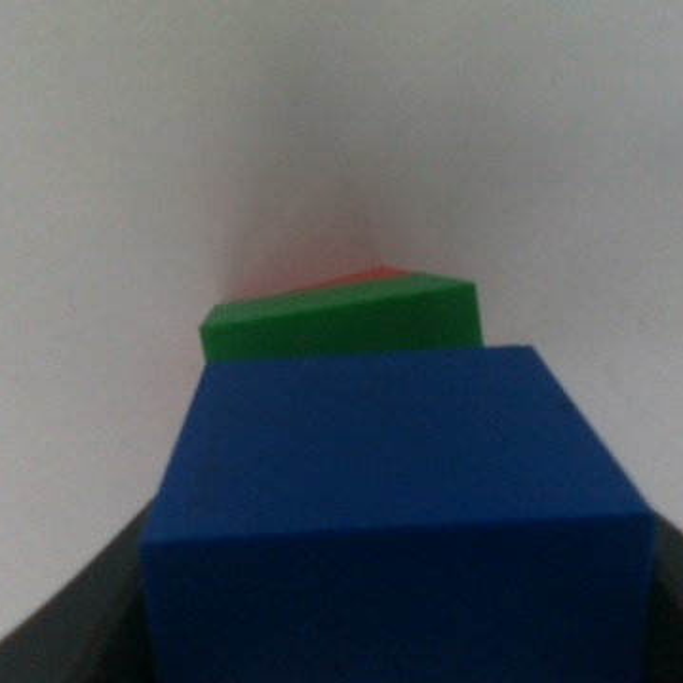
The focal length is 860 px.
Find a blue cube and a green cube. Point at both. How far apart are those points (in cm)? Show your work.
Blue cube: pixel (398, 531), depth ≈ 9.6 cm
Green cube: pixel (402, 312), depth ≈ 17.2 cm
Offset in the image plane ≈ 2.8 cm
Depth offset = 17.2 − 9.6 = 7.6 cm
Total distance = √(offset in the image plane² + depth offset²) = √(2.8² + 7.6²) = 8.1 cm
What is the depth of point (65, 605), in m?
0.088
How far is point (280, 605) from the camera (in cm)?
9.5
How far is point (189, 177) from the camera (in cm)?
24.7
